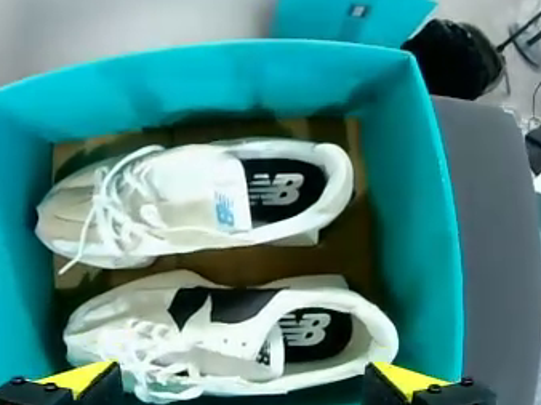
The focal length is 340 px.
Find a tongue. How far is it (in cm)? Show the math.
Position in the image: (197, 181)
Edges: (154, 188), (247, 188)
Apparent size = 247 - 154 = 93 px
Real size ≈ 6.8 cm
Depth = focal length * real size / apparent size = 340 * 6.8 / 93 = 24.9 cm
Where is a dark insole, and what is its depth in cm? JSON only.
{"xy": [287, 186], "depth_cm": 28.7}
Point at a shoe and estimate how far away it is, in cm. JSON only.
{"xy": [186, 336], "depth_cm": 23.9}
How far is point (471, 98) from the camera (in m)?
0.922
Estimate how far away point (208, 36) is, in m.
0.802
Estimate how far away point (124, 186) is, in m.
0.244
